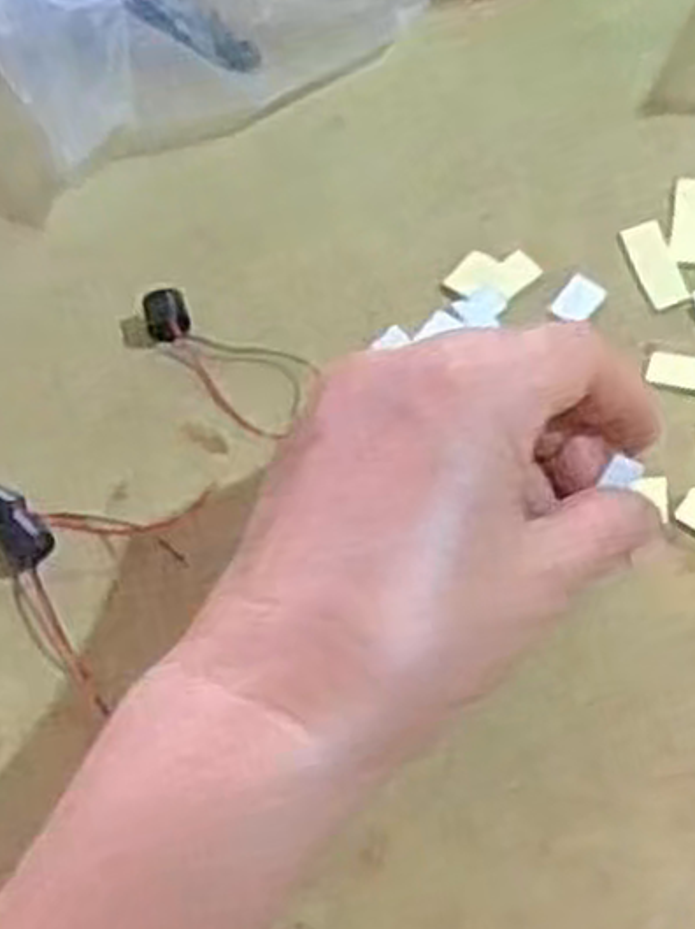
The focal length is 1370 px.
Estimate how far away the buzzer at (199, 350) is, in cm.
37.4
